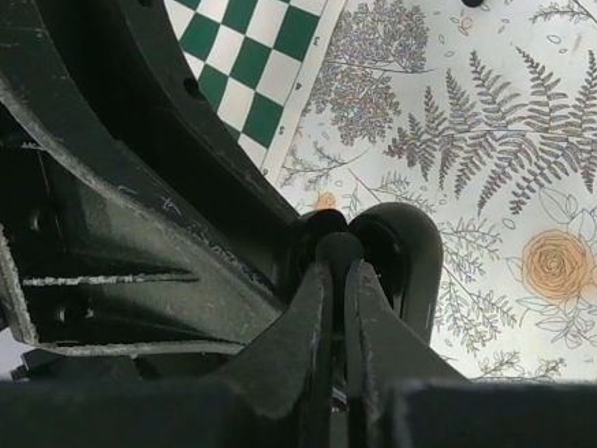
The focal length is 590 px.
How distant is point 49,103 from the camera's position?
149mm

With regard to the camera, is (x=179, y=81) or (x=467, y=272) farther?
(x=467, y=272)

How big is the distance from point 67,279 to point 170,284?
28 millimetres

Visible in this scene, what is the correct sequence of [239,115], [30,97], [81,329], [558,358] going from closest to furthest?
[30,97] < [81,329] < [558,358] < [239,115]

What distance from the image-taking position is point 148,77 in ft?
0.59

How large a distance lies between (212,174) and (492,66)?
23.6cm

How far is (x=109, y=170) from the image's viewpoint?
6.01 inches

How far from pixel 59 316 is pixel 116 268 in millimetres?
25

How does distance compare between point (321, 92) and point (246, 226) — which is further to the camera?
point (321, 92)

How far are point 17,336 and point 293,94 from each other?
1.056 ft

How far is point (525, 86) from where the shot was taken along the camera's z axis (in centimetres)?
33.5

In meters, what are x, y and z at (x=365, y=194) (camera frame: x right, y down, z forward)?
(0.048, -0.021, 0.413)

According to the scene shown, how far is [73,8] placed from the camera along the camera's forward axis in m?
0.17

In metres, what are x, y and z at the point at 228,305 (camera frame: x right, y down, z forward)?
(-0.018, 0.022, 0.162)

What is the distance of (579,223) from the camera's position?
1.027ft

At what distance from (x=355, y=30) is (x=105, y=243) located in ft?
1.00

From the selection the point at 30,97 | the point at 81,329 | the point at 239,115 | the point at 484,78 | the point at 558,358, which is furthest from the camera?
the point at 239,115

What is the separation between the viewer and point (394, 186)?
0.40m

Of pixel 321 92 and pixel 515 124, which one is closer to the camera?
pixel 515 124

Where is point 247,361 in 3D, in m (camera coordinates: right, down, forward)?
(-0.007, 0.020, 0.087)

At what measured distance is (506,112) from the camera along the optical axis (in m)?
0.34

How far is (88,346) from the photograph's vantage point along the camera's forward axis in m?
0.17

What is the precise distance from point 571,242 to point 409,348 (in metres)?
0.26
